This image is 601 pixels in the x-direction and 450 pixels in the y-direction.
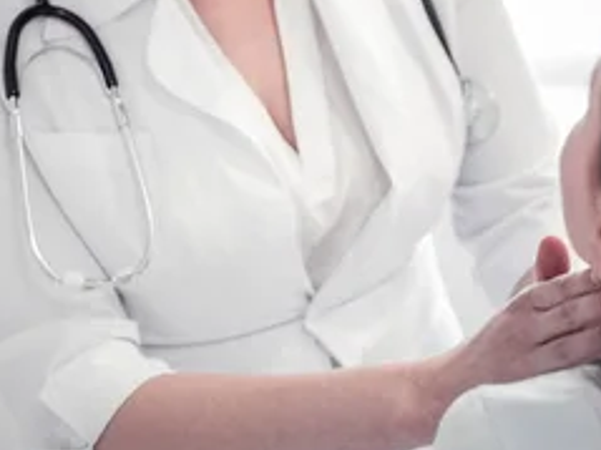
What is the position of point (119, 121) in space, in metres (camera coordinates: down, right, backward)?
(-0.09, -0.16, -1.43)

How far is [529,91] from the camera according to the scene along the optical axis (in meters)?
1.61

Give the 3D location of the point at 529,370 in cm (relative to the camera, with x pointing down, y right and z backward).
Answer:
(11, 17, -120)

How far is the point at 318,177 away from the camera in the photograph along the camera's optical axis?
1.51 meters

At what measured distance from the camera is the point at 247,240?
1439 millimetres

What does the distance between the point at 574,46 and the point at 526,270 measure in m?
0.41

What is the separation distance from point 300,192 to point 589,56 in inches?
22.0

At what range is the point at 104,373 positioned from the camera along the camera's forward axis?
135cm

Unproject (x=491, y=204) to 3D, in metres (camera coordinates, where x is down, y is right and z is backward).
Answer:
(-0.02, 0.19, -1.63)

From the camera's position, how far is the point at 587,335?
120 centimetres

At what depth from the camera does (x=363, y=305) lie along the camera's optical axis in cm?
152

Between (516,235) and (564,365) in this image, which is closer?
(564,365)

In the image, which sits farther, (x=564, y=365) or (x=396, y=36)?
(x=396, y=36)

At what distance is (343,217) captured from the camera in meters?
1.53

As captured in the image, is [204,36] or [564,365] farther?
[204,36]

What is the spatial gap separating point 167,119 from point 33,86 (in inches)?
4.7

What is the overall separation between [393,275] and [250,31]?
270 mm

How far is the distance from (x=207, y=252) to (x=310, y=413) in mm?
196

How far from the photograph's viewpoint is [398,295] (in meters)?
1.57

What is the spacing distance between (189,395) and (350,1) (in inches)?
17.3

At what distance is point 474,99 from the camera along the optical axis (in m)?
1.60
